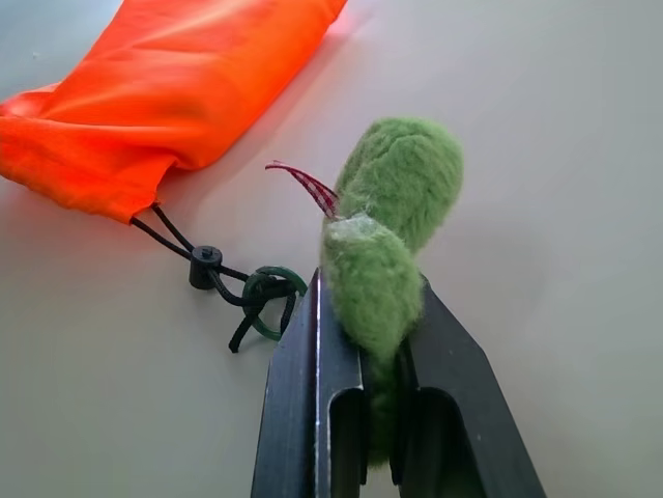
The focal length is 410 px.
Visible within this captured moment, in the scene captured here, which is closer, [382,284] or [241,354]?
[382,284]

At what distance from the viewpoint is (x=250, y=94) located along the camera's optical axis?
0.192m

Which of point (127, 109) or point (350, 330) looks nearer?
point (350, 330)

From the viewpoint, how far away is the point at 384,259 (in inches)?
2.55

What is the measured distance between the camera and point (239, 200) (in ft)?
0.580

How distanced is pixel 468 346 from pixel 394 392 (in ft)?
0.045

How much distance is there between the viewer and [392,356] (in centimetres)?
6.4

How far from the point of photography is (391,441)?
6.5cm

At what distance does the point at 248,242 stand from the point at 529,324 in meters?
0.100

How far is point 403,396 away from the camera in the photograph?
0.201 ft

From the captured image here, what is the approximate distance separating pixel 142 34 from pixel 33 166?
0.097 meters

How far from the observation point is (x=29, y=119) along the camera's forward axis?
16.9 cm

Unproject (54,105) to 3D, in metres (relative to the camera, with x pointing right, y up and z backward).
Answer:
(-0.126, 0.067, -0.189)

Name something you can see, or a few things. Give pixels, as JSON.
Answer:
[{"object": "little red tag", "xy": [304, 183]}, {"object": "small green ring", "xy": [271, 302]}, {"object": "thin black cord", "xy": [170, 245]}]

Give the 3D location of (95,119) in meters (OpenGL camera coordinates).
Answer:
(-0.101, 0.057, -0.179)

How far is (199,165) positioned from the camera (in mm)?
180
